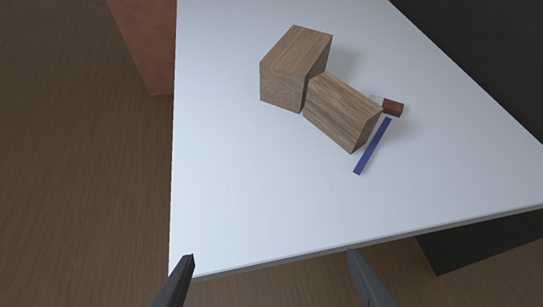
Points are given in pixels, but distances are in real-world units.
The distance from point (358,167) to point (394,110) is 5.4 in.
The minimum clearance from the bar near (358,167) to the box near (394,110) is 0.6 in.
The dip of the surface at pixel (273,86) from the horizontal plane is 90 degrees.
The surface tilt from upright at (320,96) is 0 degrees.
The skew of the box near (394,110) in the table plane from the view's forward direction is 67 degrees.
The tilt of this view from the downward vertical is 37 degrees.
